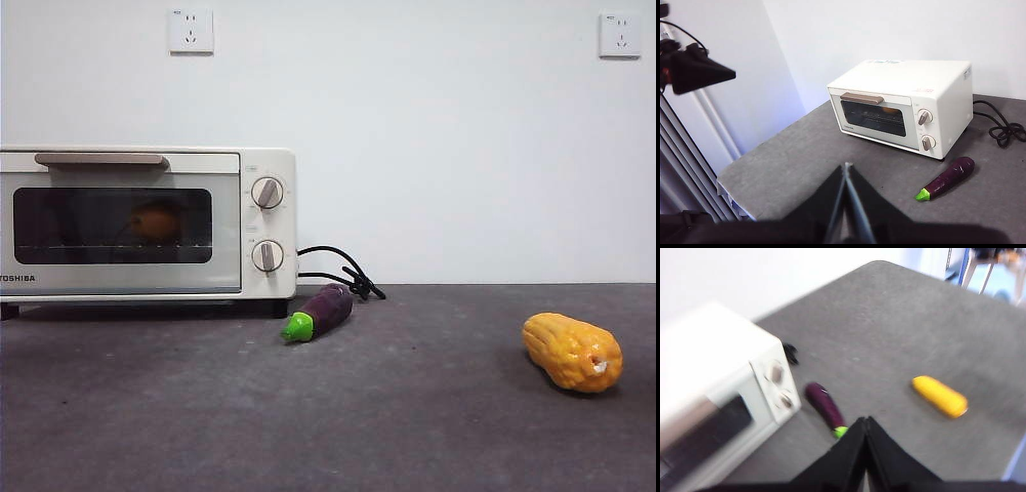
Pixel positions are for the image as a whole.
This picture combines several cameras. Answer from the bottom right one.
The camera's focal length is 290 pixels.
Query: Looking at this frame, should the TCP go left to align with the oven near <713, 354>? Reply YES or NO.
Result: YES
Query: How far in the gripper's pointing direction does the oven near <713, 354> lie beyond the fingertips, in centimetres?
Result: Approximately 33.7 centimetres
